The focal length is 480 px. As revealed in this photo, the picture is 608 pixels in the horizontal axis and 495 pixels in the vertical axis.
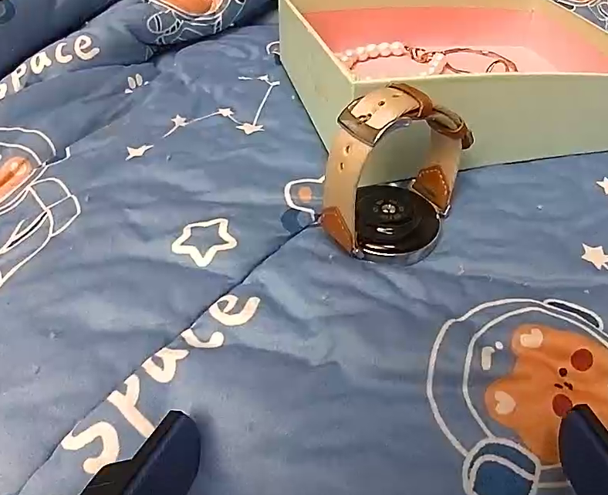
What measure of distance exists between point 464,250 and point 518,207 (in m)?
0.040

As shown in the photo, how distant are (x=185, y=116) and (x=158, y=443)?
0.180m

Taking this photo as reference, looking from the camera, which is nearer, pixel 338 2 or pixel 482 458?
pixel 482 458

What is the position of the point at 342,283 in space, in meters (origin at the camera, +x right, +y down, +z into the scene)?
(0.012, 0.012, 0.154)

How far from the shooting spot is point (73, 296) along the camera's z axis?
145 millimetres

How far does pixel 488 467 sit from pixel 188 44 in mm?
319

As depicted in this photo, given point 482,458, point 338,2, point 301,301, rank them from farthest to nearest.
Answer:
point 338,2 → point 301,301 → point 482,458

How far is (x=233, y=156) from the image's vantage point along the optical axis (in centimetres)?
20.7

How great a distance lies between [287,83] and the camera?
10.46 inches

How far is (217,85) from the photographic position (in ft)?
0.858

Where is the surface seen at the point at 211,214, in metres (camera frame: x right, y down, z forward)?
(-0.035, -0.013, 0.179)

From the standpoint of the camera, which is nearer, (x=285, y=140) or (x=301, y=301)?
(x=301, y=301)

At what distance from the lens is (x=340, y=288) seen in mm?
152

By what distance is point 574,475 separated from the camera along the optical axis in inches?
3.47

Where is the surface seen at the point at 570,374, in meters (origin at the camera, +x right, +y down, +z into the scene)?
(0.079, 0.038, 0.122)

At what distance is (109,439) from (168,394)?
0.068ft

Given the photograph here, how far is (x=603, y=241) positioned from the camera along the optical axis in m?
0.166

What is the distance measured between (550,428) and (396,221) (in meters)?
0.092

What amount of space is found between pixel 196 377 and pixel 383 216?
9.0 centimetres

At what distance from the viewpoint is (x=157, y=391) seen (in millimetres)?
122

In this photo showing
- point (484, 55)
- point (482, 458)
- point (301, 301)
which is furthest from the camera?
point (484, 55)

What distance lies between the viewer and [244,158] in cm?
20.7
